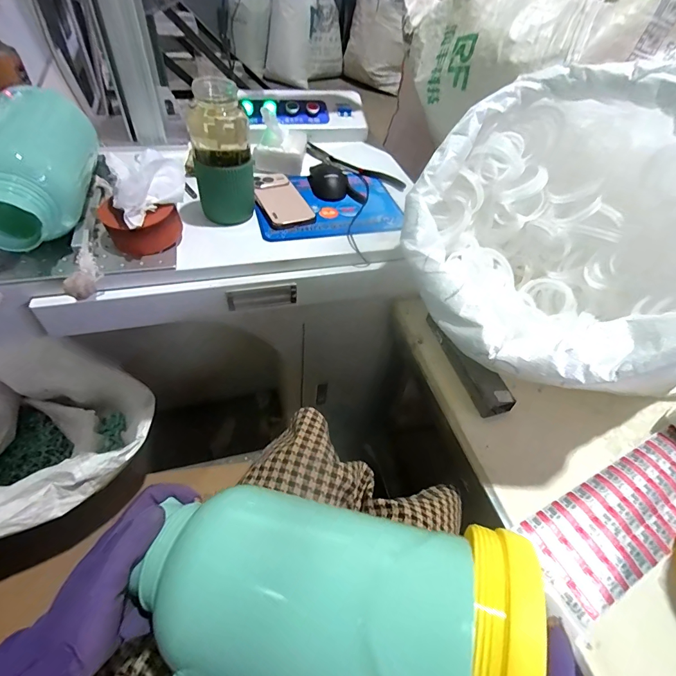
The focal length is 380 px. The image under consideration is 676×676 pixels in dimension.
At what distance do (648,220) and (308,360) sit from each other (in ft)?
1.89

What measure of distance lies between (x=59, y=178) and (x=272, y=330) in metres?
0.37

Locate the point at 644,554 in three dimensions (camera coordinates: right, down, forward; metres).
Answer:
(0.356, 0.252, 0.444)

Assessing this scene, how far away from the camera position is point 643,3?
566 mm

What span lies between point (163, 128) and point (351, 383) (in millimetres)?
666

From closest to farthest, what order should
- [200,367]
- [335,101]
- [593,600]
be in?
[593,600]
[335,101]
[200,367]

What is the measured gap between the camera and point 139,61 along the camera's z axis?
0.70 m

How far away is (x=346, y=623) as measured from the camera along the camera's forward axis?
0.22 metres

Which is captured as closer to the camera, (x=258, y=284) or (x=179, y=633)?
(x=179, y=633)

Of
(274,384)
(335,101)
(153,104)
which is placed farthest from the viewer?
(274,384)

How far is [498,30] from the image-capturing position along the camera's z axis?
2.106 ft

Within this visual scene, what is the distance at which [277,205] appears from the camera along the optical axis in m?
0.65

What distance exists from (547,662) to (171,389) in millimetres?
988

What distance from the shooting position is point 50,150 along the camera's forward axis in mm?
519

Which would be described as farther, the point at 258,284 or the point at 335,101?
the point at 335,101

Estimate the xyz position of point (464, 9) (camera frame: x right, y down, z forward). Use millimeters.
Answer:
(230, -596, 695)

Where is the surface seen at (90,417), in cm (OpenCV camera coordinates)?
(-60.0, 19.2, 92.8)

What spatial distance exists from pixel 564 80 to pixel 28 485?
1012mm

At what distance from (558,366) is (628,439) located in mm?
295

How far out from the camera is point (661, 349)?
33.8 cm

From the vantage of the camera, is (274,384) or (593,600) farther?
(274,384)

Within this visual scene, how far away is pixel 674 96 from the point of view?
1.308 feet

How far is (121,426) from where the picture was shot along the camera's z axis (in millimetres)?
930
